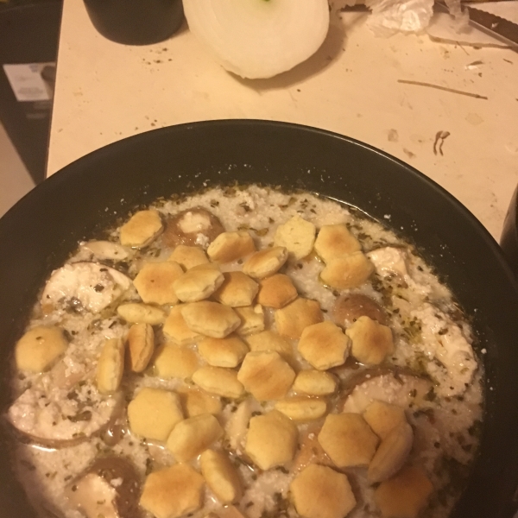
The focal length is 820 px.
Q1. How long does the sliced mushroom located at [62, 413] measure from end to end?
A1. Measured along its longest side, the sliced mushroom located at [62, 413] is about 40 mm.

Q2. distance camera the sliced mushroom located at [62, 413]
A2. Measured from the camera, the sliced mushroom located at [62, 413] is 295 mm away.

